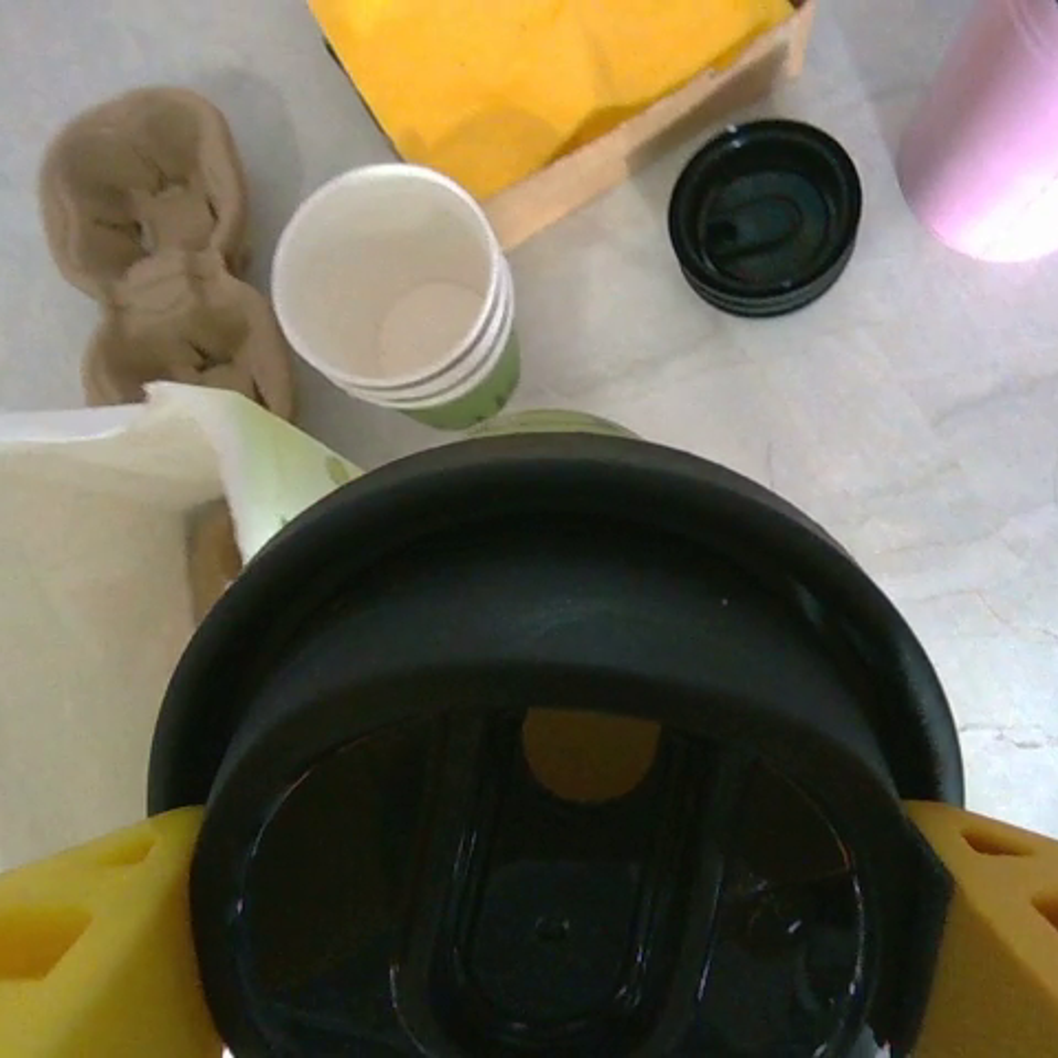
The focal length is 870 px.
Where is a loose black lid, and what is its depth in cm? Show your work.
Pixel: (765, 217)
Opposite edges: (764, 120), (764, 316)
Size in the image = 316 - 120 = 196 px
Physical size ≈ 9.4 cm
Depth = focal length * physical size / size in the image = 870 * 9.4 / 196 = 41.7 cm
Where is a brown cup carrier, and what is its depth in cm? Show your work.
Pixel: (162, 241)
Opposite edges: (73, 288), (242, 245)
Size in the image = sqrt((242 - 73)^2 + (288 - 245)^2) = 174 px
Physical size ≈ 9.2 cm
Depth = focal length * physical size / size in the image = 870 * 9.2 / 174 = 46.0 cm
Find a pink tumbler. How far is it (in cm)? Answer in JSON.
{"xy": [1052, 109], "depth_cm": 32.6}
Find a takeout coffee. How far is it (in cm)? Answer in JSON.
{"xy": [556, 752], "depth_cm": 8.3}
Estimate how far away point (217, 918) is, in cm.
7.9
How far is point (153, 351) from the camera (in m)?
0.452
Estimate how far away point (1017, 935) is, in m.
0.064
